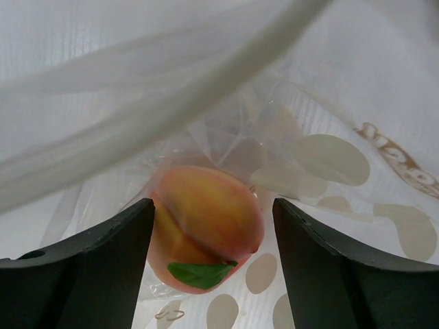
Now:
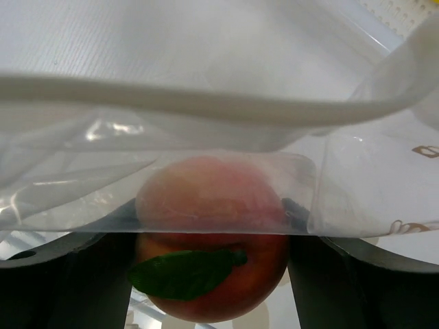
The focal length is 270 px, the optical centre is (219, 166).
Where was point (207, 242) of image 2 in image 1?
moved
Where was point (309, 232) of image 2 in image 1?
on the gripper
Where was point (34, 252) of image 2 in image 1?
on the gripper
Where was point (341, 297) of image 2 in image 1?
on the gripper
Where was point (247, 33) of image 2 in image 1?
out of view
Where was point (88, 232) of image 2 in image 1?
on the gripper
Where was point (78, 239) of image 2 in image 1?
on the gripper
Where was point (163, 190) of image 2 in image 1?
moved
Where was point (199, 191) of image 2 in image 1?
moved
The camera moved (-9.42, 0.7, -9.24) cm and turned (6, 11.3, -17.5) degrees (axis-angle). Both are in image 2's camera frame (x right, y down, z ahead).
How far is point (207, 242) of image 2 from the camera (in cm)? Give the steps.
Same point in image 1: it moved, so can't triangulate
Depth by eye ≈ 9.7 cm
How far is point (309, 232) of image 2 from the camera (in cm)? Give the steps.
Same point in image 1: it moves with the camera, so can't triangulate
Depth by eye ≈ 10.3 cm
